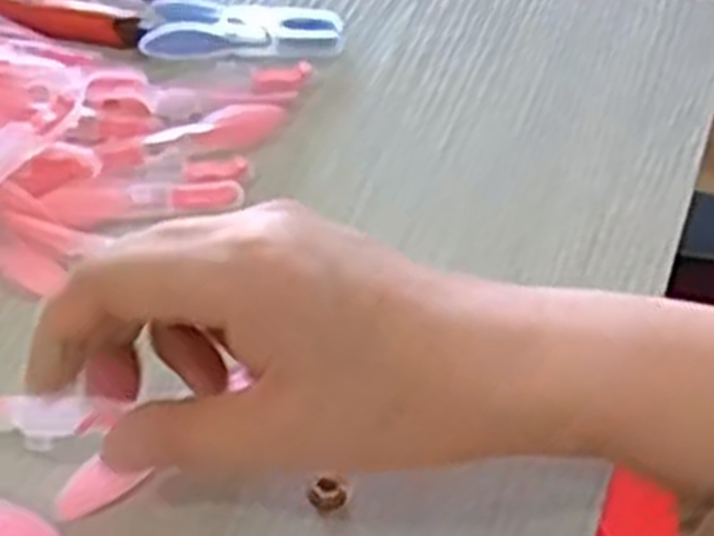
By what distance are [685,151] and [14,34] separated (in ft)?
0.870

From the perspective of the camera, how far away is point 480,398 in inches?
11.50

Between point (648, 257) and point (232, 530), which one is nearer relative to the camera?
point (232, 530)

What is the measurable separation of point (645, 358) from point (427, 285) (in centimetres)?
5.5

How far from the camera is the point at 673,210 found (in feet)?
1.361

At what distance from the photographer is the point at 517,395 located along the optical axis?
29.3 cm

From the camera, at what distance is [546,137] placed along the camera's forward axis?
451 mm

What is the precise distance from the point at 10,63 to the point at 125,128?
52mm

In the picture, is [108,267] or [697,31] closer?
[108,267]

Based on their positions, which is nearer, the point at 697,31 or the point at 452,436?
the point at 452,436

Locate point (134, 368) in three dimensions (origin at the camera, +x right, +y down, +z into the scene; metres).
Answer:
(-0.064, 0.029, 0.341)

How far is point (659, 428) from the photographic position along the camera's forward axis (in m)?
0.302

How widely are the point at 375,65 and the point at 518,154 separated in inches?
2.74

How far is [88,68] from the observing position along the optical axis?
0.458m

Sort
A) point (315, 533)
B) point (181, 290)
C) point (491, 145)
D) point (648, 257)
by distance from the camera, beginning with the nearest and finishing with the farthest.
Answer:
point (181, 290)
point (315, 533)
point (648, 257)
point (491, 145)

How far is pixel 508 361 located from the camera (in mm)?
294

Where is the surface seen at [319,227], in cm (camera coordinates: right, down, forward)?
(-0.9, -1.0, 30.2)

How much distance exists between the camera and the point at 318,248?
0.297 m

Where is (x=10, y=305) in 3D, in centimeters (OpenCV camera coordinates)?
(-11.9, 1.3, 40.2)

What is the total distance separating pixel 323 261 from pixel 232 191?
0.438ft

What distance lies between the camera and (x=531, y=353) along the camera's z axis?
11.63 inches

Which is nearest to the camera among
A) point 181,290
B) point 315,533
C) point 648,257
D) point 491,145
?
point 181,290

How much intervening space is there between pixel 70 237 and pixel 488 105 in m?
0.165
